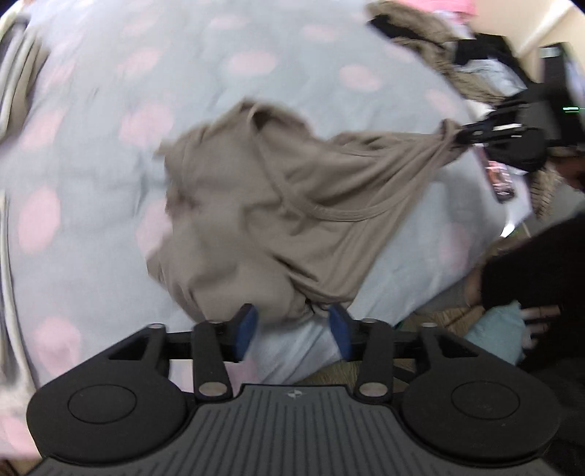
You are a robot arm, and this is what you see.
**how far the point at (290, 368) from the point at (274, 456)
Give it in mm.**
The point at (274, 456) lies at a distance from the point at (290, 368) of about 202 mm.

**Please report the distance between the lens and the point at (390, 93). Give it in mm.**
The depth at the point at (390, 93) is 368 mm.

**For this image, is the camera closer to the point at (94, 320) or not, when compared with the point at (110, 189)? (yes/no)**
yes

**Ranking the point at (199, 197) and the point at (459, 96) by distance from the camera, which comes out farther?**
Of the point at (199, 197) and the point at (459, 96), the one farther from the camera is the point at (459, 96).

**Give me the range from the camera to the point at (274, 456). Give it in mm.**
The range from the camera to the point at (274, 456) is 40 mm.

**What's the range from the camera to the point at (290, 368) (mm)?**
The depth at the point at (290, 368) is 229 mm.

